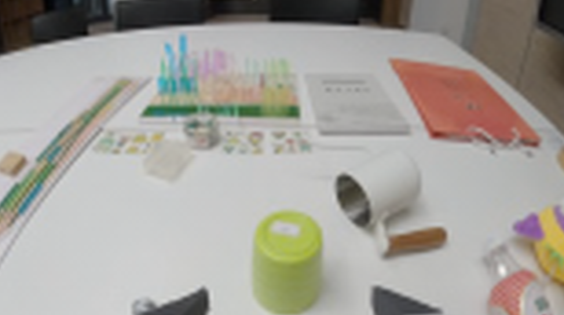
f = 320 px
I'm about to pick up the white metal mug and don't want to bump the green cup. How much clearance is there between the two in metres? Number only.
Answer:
0.09
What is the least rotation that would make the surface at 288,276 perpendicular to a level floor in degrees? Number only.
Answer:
6
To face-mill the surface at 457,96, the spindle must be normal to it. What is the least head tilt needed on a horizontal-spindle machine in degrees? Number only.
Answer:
89
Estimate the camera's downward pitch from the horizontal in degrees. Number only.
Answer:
38
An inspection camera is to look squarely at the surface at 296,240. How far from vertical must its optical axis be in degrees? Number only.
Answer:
2
